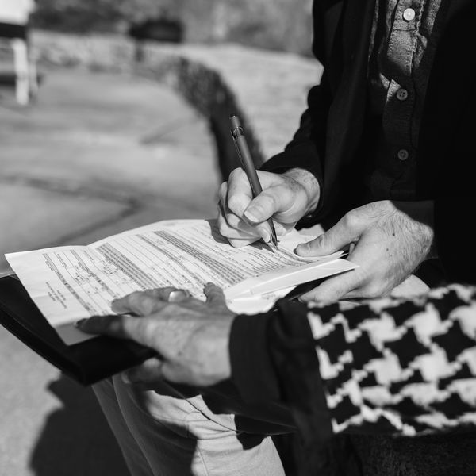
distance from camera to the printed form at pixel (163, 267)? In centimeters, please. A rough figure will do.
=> 87
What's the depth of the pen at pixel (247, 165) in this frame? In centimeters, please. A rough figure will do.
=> 94
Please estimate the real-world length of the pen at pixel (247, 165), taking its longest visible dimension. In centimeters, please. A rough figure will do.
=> 14
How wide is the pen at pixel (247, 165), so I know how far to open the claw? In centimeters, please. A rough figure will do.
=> 1
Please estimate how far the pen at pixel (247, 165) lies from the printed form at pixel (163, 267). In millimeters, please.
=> 146
